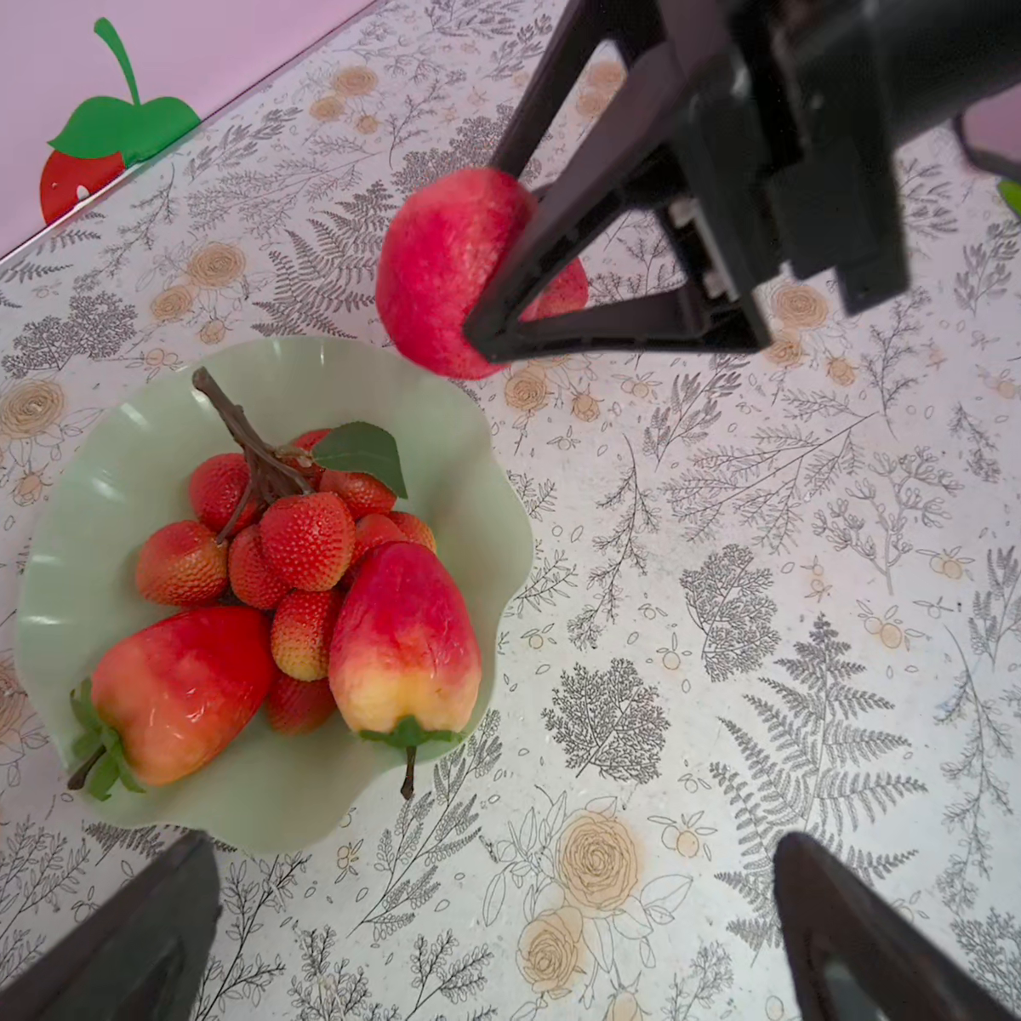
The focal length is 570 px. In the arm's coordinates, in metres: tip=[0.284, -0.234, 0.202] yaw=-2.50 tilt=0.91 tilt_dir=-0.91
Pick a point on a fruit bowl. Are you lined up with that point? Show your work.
Fruit bowl: pixel (272, 795)
Where the gripper would land if lowered vertically: (508, 839)
Offset right in the image ≈ -0.095 m
Offset up in the image ≈ 0.016 m
Image right, in the arm's axes = (cos(yaw), sin(yaw)) = (cos(-2.50), sin(-2.50)) = (-0.801, -0.598)
Image up, in the arm's axes = (-sin(yaw), cos(yaw)) = (0.598, -0.801)
Move = offset right × image right + offset up × image up = -0.095 × (-0.801, -0.598) + 0.016 × (0.598, -0.801) = (0.086, 0.044) m
Target = tip + move = (0.284, -0.234) + (0.086, 0.044) = (0.370, -0.190) m
Distance to move = √(0.086² + 0.044²) = 0.097 m
Lined up (within 0.02 m)? 0.097 ≥ 0.02, so no
